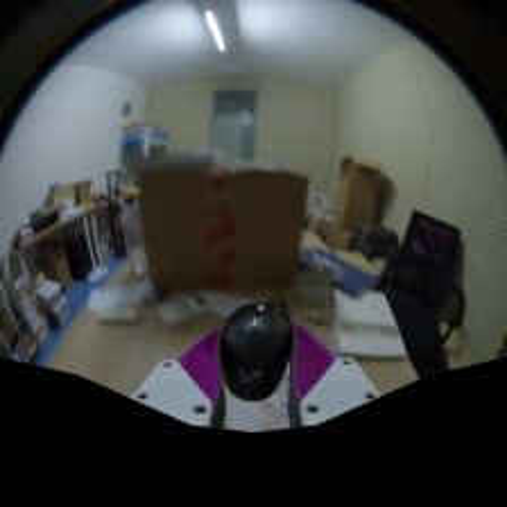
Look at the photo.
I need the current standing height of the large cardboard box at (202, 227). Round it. 33 cm
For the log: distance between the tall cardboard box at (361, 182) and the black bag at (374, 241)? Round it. 68 cm
